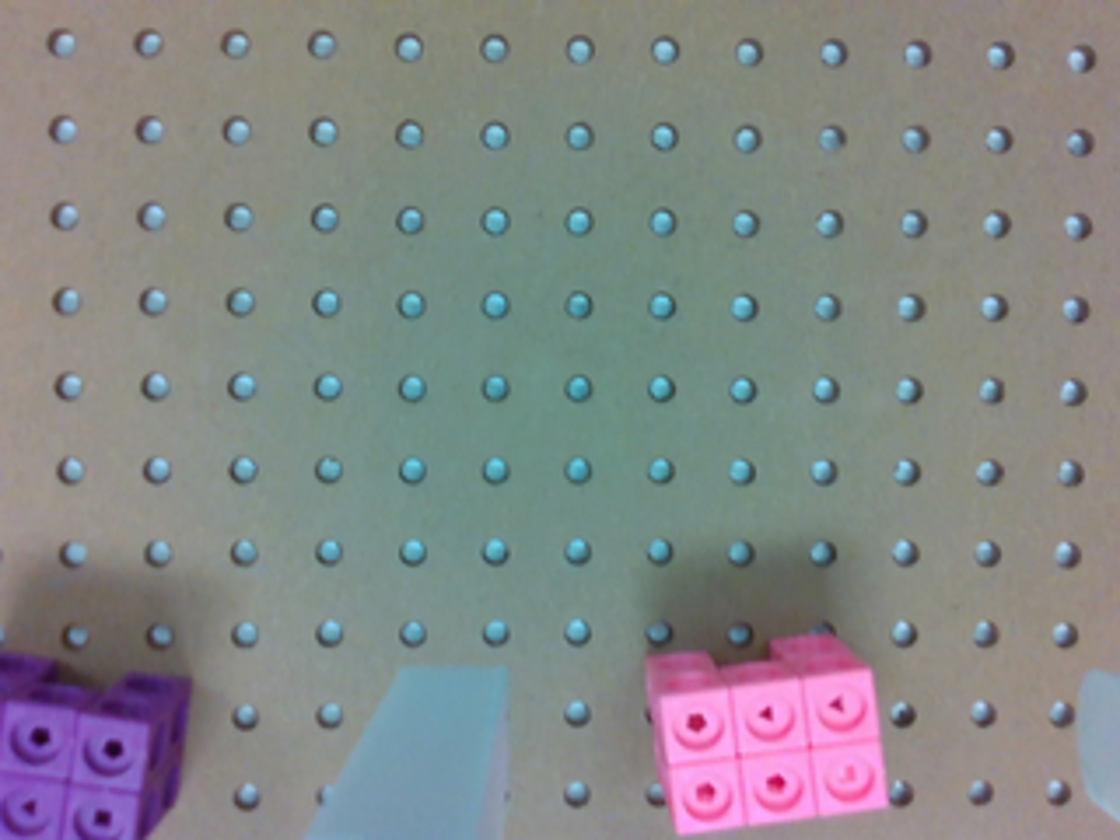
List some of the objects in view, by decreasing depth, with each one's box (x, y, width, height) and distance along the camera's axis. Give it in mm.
- pink block: [770, 634, 91, 31], 322 mm
- pink block: [644, 651, 74, 45], 322 mm
- purple block: [108, 672, 84, 77], 313 mm
- purple block: [0, 651, 60, 45], 312 mm
- purple block: [144, 749, 38, 87], 311 mm
- pink block: [738, 749, 81, 77], 300 mm
- pink block: [662, 760, 84, 76], 300 mm
- pink block: [812, 742, 77, 74], 297 mm
- pink block: [798, 654, 80, 92], 296 mm
- pink block: [721, 662, 87, 94], 294 mm
- pink block: [648, 668, 87, 98], 294 mm
- purple block: [70, 696, 102, 98], 291 mm
- purple block: [0, 682, 98, 98], 288 mm

